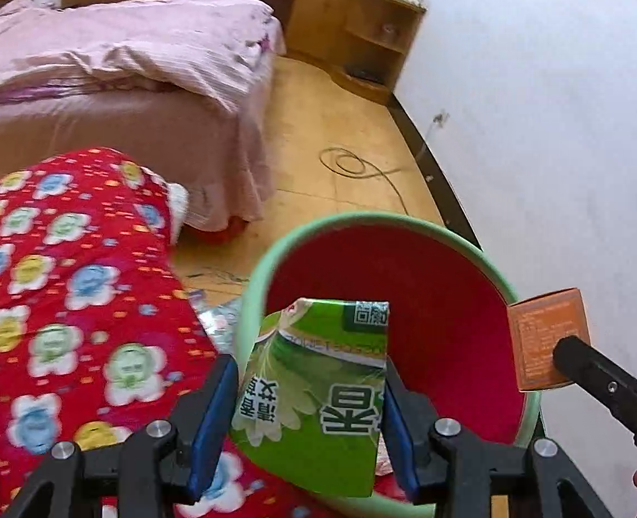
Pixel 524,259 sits 36 inches from the camera.
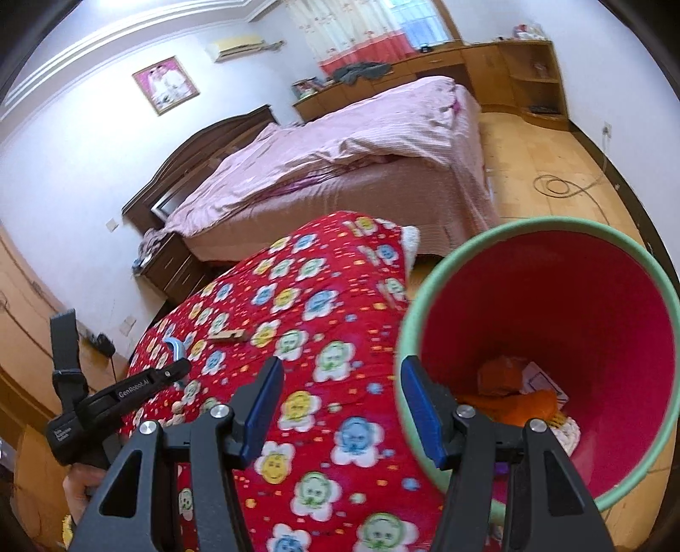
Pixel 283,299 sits 12 inches from the camera.
